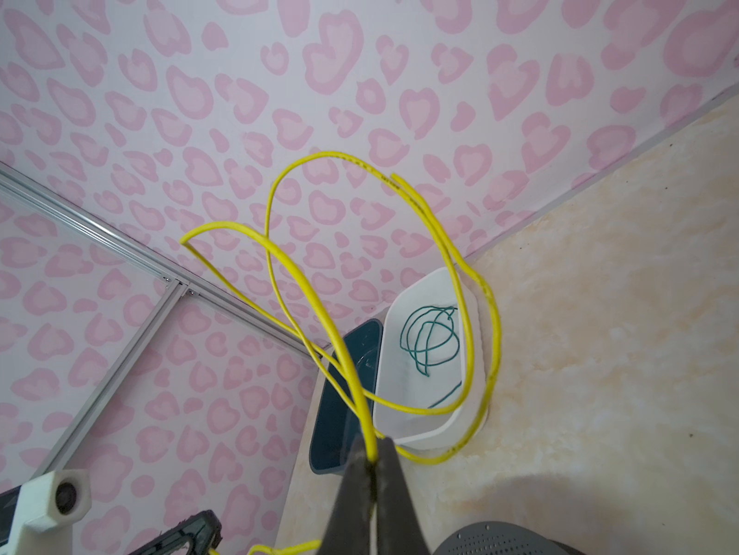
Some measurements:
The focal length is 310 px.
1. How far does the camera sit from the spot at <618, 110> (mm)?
405 mm
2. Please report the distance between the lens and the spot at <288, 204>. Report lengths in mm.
594 mm
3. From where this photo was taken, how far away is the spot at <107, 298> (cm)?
66.3 cm
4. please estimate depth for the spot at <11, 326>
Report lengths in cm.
55.7 cm
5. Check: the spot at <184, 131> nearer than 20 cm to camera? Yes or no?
No
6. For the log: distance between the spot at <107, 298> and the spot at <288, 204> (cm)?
44.3 cm
